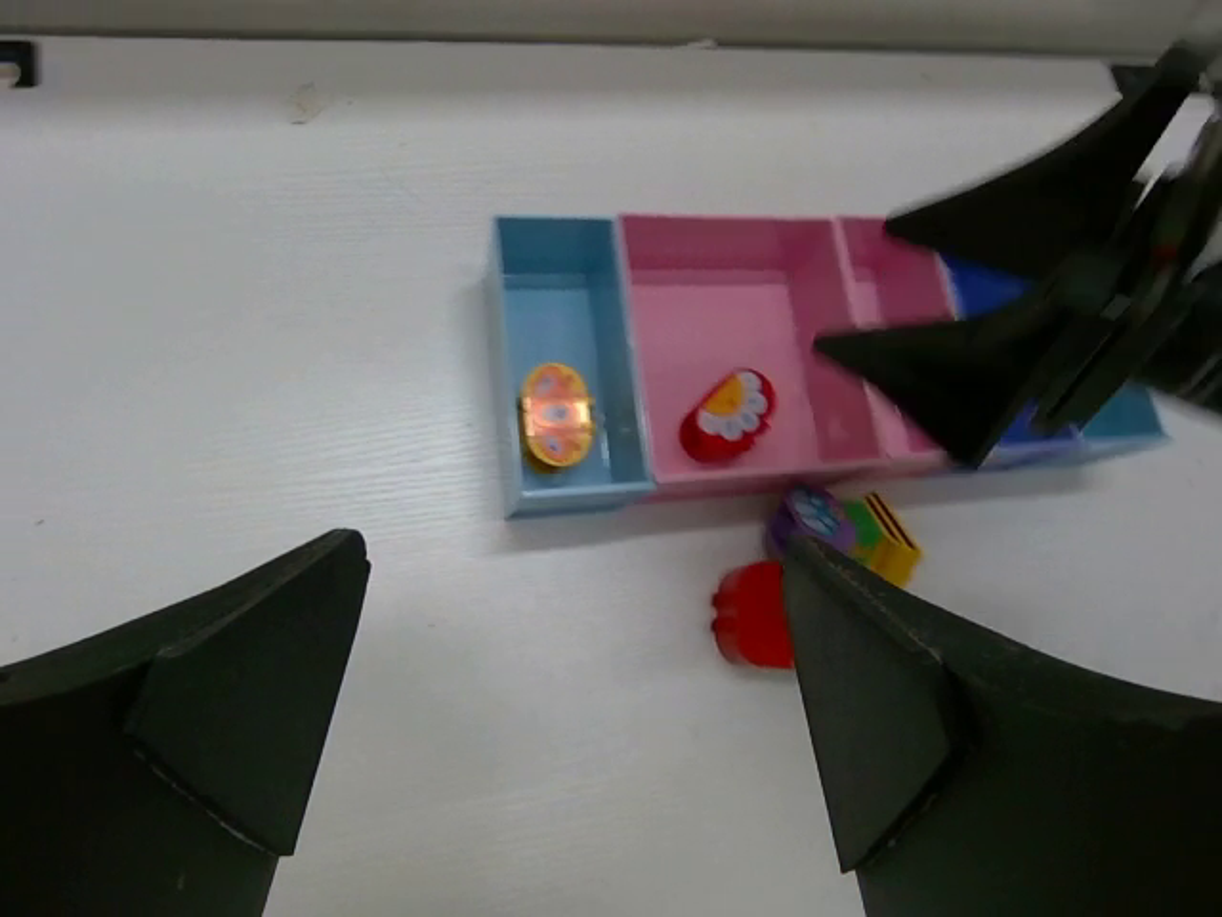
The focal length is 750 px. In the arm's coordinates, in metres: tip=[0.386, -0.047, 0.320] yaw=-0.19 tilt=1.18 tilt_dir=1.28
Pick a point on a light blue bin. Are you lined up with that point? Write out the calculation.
Light blue bin: pixel (554, 277)
Going straight down, the gripper lands at: (455, 639)
Offset right in the image ≈ 0.050 m
Offset up in the image ≈ 0.237 m
Image right, in the arm's axes = (cos(yaw), sin(yaw)) = (cos(-0.19), sin(-0.19)) = (0.982, -0.189)
Image up, in the arm's axes = (-sin(yaw), cos(yaw)) = (0.189, 0.982)
Move = offset right * image right + offset up * image up = 0.050 * (0.982, -0.189) + 0.237 * (0.189, 0.982) = (0.094, 0.223) m
Target = tip + move = (0.386, -0.047) + (0.094, 0.223) = (0.480, 0.176) m
Distance to move = sqrt(0.094^2 + 0.223^2) = 0.242 m
Lined up (within 0.02 m)? 0.242 >= 0.02, so no
